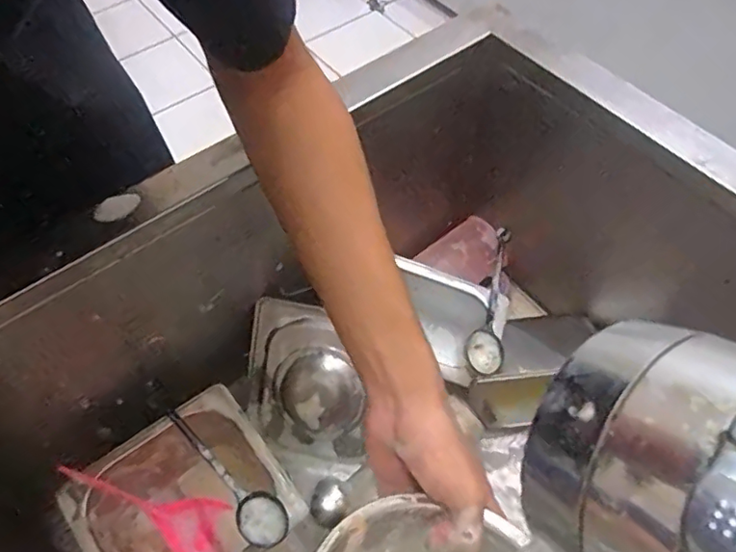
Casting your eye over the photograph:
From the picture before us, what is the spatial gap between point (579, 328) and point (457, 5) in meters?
1.86

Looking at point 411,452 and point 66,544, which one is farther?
point 66,544

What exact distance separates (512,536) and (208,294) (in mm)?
361

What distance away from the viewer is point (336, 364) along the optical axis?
0.59 metres

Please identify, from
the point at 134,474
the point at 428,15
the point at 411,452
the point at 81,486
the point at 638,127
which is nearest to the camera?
the point at 411,452

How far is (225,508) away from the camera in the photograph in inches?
23.50

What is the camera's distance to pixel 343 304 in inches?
15.54

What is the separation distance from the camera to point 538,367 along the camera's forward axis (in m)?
0.59

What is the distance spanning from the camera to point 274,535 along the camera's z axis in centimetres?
49.9

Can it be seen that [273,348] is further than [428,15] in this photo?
No

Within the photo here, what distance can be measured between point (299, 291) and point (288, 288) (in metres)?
0.01

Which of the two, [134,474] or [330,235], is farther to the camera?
[134,474]

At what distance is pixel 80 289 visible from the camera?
497mm

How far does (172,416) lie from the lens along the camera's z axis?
1.821ft

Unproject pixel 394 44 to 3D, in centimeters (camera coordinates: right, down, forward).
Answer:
(10.3, -89.4, 220.7)

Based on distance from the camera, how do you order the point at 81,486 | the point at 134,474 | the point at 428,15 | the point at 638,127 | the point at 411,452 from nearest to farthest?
1. the point at 411,452
2. the point at 638,127
3. the point at 81,486
4. the point at 134,474
5. the point at 428,15

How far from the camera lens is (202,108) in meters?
1.23

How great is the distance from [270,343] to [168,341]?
0.335 feet

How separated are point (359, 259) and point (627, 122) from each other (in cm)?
26.6

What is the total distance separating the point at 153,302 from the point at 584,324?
453 mm

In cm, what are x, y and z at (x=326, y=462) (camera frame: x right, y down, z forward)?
(-4.6, 20.4, 60.9)

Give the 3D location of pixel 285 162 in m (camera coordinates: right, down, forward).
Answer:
(-0.056, -0.077, 0.388)

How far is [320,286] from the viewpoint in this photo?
0.40m
